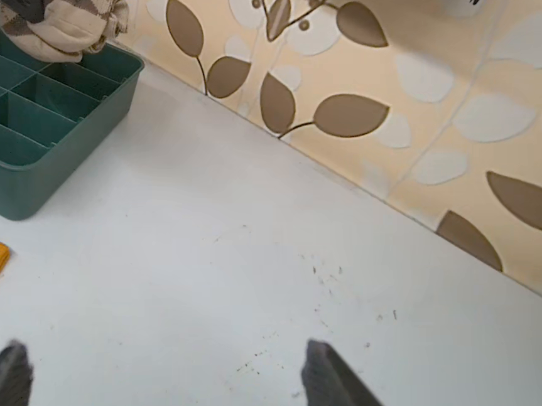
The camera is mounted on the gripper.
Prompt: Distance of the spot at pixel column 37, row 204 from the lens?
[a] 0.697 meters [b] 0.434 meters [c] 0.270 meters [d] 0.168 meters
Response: b

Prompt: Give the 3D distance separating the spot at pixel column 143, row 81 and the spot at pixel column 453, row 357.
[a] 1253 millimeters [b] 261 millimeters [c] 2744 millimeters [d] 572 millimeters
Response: d

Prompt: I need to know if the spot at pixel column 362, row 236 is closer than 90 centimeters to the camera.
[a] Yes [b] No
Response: a

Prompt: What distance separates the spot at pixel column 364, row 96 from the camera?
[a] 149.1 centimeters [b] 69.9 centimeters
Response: b

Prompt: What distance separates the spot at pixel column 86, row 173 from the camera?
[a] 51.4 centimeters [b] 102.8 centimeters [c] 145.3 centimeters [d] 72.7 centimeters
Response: a

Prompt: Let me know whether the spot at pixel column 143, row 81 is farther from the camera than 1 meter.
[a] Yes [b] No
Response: b

